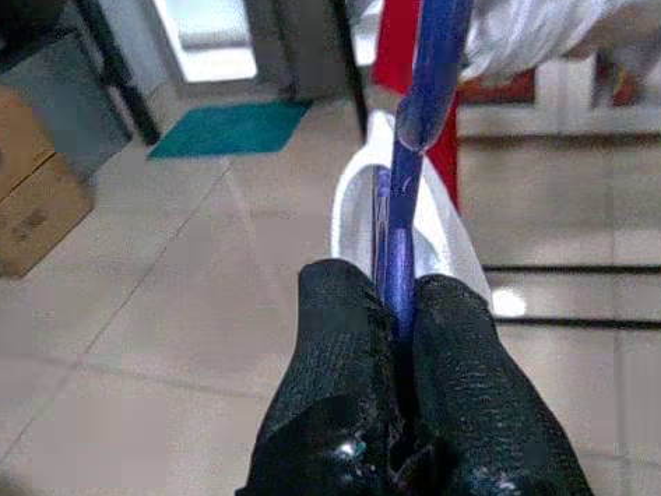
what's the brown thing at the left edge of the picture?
it's a cardboard box.
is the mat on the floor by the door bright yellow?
no, the mat is teal.
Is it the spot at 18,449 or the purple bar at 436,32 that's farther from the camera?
The spot at 18,449
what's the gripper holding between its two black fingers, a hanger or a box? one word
hanger
